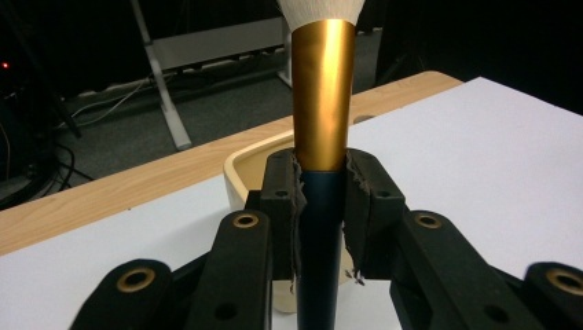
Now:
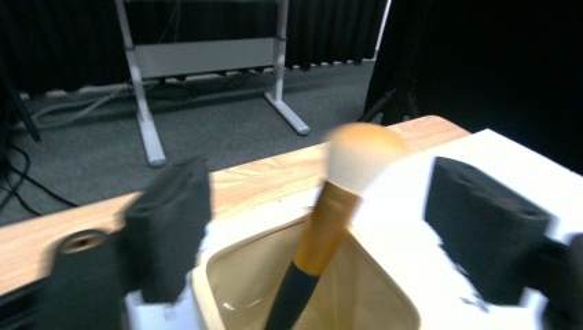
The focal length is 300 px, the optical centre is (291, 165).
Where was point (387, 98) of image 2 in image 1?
[397, 64]
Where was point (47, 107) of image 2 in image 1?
[82, 108]
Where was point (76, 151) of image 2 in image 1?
[112, 144]
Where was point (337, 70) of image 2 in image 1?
hidden
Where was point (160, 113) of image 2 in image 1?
[181, 102]
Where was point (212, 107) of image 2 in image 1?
[229, 92]
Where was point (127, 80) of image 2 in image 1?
[148, 75]
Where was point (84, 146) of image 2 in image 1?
[118, 139]
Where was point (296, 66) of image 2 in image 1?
hidden
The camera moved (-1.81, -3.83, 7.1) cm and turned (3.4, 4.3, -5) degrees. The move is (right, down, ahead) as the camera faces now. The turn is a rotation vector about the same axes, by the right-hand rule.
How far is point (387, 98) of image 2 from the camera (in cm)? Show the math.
Same point in image 1: (397, 64)
Lens distortion: small
With the camera's turn undone = (397, 64) rotated by (-3.4, -4.3, 5) degrees = (378, 94)
Shift in x = 378 - 387 = -9 px, too small to triangulate
Depth ~ 140.4 cm
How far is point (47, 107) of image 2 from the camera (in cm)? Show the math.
Same point in image 1: (82, 108)
Lens distortion: small
With the camera's turn undone = (82, 108) rotated by (-3.4, -4.3, 5) degrees = (55, 104)
Shift in x = 55 - 47 = 8 px, too small to triangulate
Depth ~ 160.2 cm
